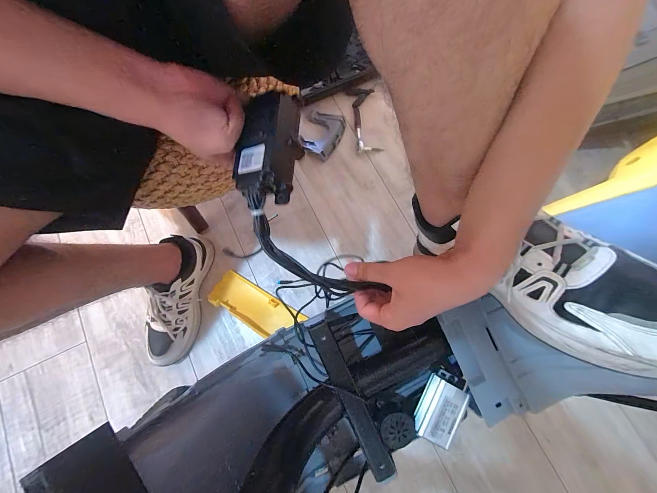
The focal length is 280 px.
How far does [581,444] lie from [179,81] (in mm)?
924

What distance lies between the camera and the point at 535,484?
550 mm

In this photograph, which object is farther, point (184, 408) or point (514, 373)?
point (514, 373)

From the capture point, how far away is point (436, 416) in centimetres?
38.6

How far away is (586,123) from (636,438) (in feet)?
2.50

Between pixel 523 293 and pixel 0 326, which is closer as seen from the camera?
pixel 523 293

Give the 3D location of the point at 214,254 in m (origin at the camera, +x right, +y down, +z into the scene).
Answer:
(-0.278, 0.019, 0.678)

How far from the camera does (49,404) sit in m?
0.59

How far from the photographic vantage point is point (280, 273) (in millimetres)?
664

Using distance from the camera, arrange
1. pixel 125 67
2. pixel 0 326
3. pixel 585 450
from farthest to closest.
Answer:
pixel 585 450, pixel 0 326, pixel 125 67

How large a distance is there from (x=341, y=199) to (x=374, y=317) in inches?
17.48

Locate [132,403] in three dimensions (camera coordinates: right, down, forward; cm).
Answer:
(-41.9, 33.6, 59.3)

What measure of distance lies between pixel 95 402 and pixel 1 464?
0.20 m

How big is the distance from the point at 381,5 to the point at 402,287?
0.22 m

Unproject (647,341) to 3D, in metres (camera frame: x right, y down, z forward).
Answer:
(0.232, 0.069, 0.201)

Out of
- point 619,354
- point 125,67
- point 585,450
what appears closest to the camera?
point 619,354

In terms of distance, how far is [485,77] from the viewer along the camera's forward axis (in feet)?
0.56

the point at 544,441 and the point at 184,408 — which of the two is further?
the point at 544,441

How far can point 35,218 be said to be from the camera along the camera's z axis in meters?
0.31

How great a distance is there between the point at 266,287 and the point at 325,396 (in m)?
0.33

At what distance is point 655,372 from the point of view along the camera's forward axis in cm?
20.2

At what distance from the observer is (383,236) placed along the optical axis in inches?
26.96

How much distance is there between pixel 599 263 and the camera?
23.6 centimetres
